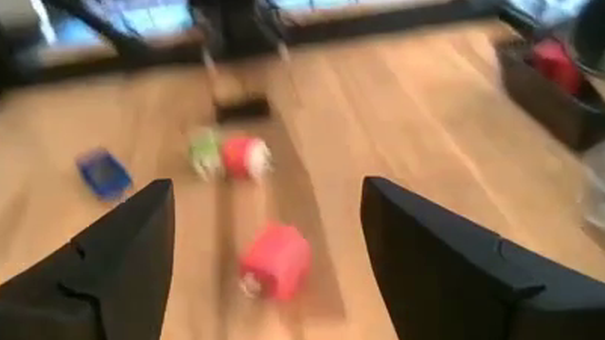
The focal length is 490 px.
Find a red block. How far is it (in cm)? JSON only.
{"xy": [273, 265], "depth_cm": 31.7}
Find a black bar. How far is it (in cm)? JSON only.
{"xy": [128, 44], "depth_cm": 70.0}
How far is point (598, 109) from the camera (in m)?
0.388
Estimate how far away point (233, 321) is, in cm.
32.3
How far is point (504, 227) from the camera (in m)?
0.356
